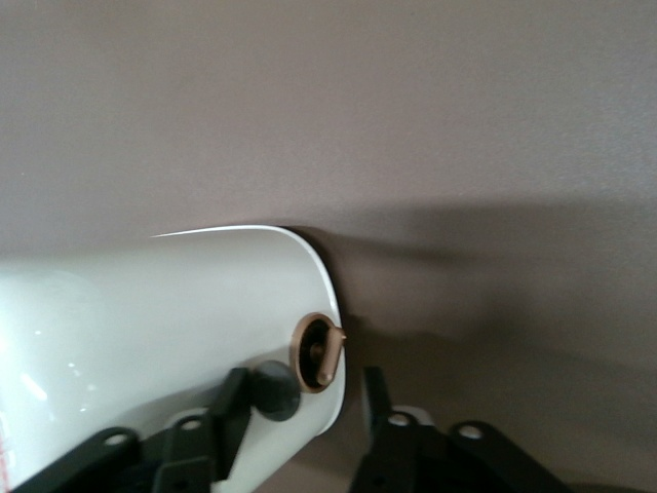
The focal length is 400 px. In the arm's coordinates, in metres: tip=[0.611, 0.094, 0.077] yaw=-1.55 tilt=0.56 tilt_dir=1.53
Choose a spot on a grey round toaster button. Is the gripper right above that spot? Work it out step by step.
Grey round toaster button: pixel (275, 390)
Spot straight below the gripper: (308, 383)
Error right in the image ~ -0.009 m
Error up in the image ~ -0.002 m
Image right, in the arm's axes = (cos(yaw), sin(yaw)) = (cos(-1.55), sin(-1.55)) = (0.021, -1.000)
Image up, in the arm's axes = (-sin(yaw), cos(yaw)) = (1.000, 0.021)
Move = error right * image right + error up * image up = -0.009 * (0.021, -1.000) + (-0.002) * (1.000, 0.021) = (-0.002, 0.009) m
New position = tip + move = (0.611, 0.094) + (-0.002, 0.009) = (0.609, 0.103) m
Distance to move = sqrt((-0.002)**2 + 0.009**2) = 0.009 m
Lined up (within 0.02 m)? 0.009 < 0.02, so yes
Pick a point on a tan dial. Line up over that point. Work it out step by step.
Tan dial: pixel (318, 350)
Spot straight below the gripper: (308, 383)
Error right in the image ~ -0.020 m (measured in the arm's xy plane; from this camera angle, the point appears right of the landing spot)
Error up in the image ~ -0.003 m
Image right, in the arm's axes = (cos(yaw), sin(yaw)) = (cos(-1.55), sin(-1.55)) = (0.021, -1.000)
Image up, in the arm's axes = (-sin(yaw), cos(yaw)) = (1.000, 0.021)
Move = error right * image right + error up * image up = -0.020 * (0.021, -1.000) + (-0.003) * (1.000, 0.021) = (-0.003, 0.020) m
New position = tip + move = (0.611, 0.094) + (-0.003, 0.020) = (0.608, 0.114) m
Distance to move = sqrt((-0.003)**2 + 0.020**2) = 0.02022 m
Lined up before moving (within 0.02 m)? 0.02022 >= 0.02, so no
